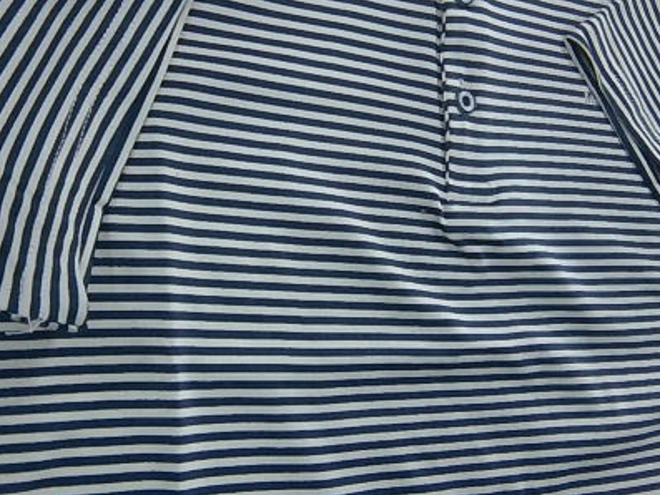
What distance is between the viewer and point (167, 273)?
0.927ft

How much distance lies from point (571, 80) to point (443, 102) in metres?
0.080

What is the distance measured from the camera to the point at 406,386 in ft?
1.074

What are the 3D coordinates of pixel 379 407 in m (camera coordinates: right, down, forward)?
(0.020, 0.065, 0.320)

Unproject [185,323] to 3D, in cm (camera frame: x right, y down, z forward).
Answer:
(-5.3, 2.8, 28.5)

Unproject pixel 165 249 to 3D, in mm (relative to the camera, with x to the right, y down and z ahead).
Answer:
(-61, 1, 283)

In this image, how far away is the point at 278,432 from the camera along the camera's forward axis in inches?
11.80

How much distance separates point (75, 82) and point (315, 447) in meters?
0.164

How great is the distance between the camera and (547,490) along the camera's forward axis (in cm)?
35.7

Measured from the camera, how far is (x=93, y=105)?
0.884 feet

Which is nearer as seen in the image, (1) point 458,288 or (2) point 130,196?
(2) point 130,196

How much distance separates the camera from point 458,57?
0.351m

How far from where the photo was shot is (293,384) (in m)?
0.302

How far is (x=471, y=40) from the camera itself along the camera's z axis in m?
0.354

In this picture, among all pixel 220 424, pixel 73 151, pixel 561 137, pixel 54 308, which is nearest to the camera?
pixel 54 308

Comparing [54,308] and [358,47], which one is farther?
[358,47]

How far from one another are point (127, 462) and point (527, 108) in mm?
238

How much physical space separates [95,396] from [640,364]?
262 mm

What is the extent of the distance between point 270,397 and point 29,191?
11.7 centimetres

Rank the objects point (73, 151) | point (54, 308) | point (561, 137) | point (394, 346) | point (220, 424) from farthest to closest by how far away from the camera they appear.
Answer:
point (561, 137), point (394, 346), point (220, 424), point (73, 151), point (54, 308)

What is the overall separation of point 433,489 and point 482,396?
1.78 inches

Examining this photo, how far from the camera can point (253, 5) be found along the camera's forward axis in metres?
0.309

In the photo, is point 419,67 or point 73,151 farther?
point 419,67
